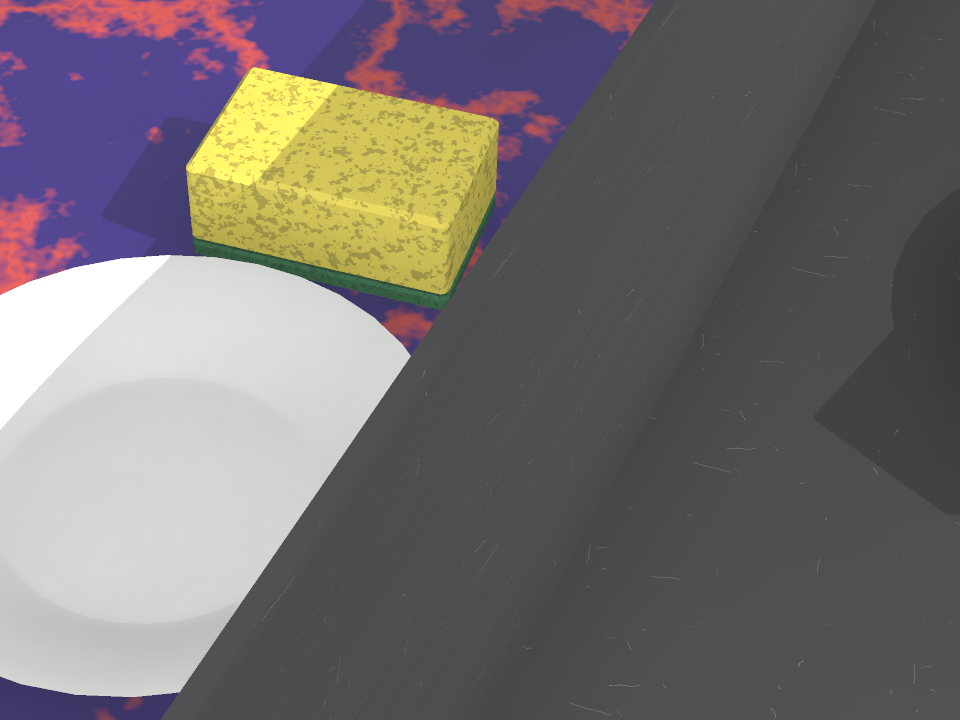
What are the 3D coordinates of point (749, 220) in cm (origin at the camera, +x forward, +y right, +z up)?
(64.9, 8.9, 4.6)

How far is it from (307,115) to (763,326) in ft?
0.533

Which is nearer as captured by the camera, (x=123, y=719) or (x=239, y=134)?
(x=123, y=719)

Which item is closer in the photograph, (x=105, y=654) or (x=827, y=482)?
(x=105, y=654)

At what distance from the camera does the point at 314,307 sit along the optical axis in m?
0.600

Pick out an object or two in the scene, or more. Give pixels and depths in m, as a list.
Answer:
- plate (162,455): 0.576 m

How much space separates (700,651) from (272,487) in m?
0.133

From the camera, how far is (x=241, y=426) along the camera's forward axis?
1.920 feet

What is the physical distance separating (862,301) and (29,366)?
0.264 m

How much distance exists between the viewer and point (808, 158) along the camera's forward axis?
0.685 m

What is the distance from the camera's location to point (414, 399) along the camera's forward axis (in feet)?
1.214

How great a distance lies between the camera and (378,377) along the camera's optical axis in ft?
1.912

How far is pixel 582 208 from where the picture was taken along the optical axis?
0.441 metres

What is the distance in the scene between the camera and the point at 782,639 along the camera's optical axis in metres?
0.537

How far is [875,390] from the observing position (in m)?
0.606

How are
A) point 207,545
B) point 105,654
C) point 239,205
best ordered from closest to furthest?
point 105,654 → point 207,545 → point 239,205

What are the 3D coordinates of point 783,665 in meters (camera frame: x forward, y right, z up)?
(0.531, 0.082, -0.083)
